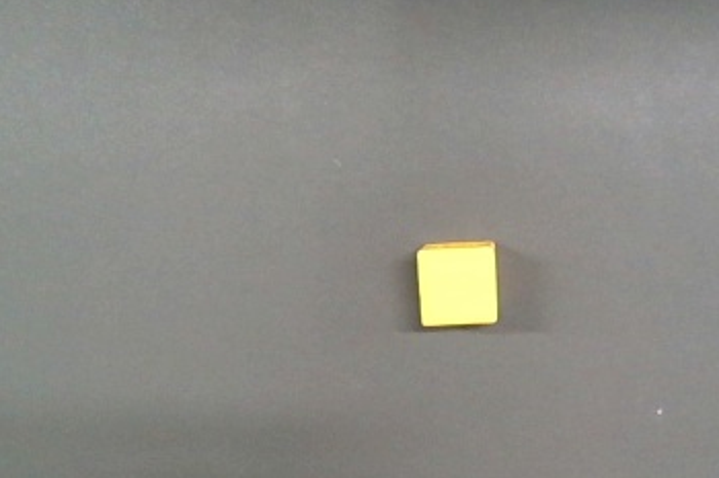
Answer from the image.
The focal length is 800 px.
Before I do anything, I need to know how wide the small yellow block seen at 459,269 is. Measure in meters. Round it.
around 0.05 m

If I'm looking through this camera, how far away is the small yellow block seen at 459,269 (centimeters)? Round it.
around 51 cm

